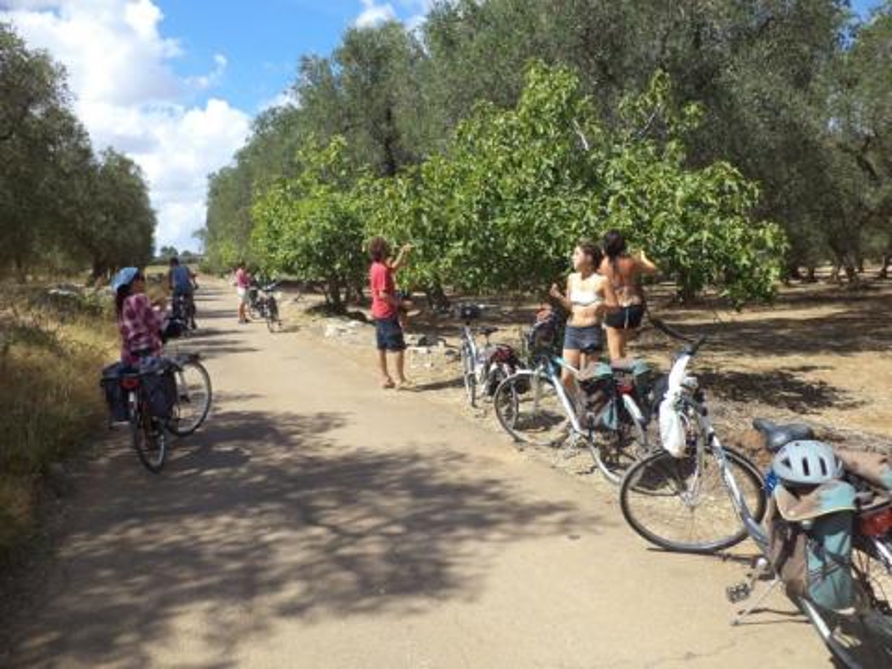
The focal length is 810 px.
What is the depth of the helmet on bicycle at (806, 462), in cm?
346.7
